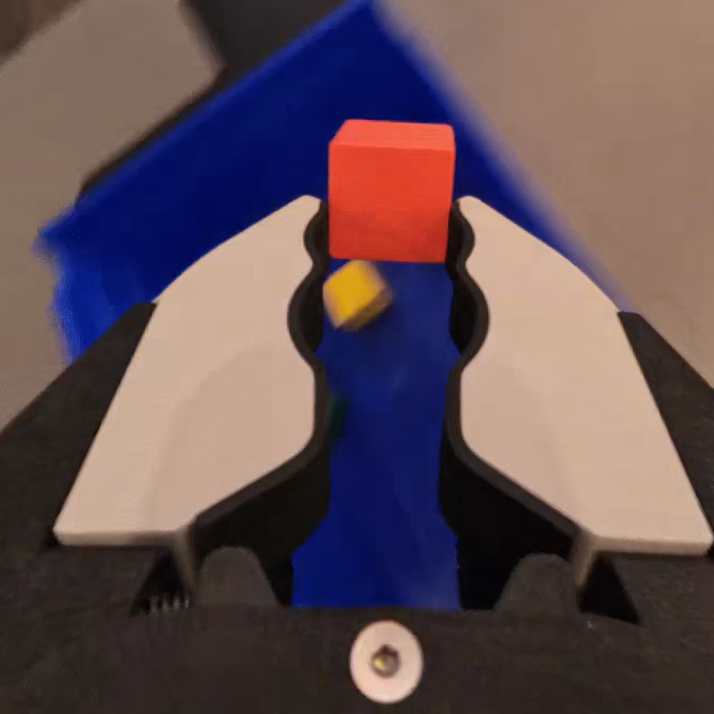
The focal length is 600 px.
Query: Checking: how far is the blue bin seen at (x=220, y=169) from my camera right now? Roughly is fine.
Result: Around 319 millimetres.
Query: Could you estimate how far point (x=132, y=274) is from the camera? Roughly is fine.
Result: Around 359 millimetres.
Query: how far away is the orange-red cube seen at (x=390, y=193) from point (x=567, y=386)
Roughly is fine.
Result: Around 56 millimetres.
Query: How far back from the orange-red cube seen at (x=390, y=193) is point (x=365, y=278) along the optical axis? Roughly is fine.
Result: Around 208 millimetres.
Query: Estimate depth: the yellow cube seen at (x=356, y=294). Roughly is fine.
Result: Around 326 millimetres.
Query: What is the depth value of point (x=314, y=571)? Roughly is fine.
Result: Around 345 millimetres.
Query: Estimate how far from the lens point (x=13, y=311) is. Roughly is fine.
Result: Around 447 millimetres.
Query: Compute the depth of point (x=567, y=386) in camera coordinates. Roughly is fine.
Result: Around 82 millimetres.
